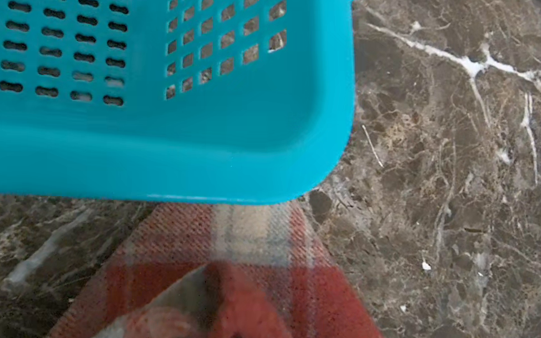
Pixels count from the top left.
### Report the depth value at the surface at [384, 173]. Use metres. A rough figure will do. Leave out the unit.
0.28

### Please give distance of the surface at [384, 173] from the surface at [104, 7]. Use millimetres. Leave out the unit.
193

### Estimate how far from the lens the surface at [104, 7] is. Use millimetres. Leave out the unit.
192

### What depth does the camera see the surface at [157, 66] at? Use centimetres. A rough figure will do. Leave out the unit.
20

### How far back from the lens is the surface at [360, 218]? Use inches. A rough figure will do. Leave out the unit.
11

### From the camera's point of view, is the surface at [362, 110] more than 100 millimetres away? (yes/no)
Yes.

